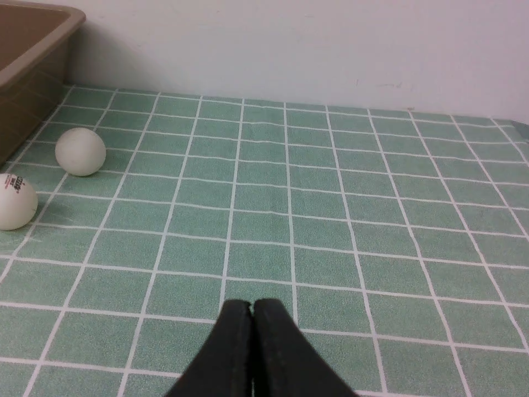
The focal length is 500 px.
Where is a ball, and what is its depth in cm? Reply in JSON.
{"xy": [6, 197], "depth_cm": 34.9}
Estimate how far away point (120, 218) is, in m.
0.386
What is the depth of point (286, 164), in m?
0.469
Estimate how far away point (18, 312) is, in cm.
30.6
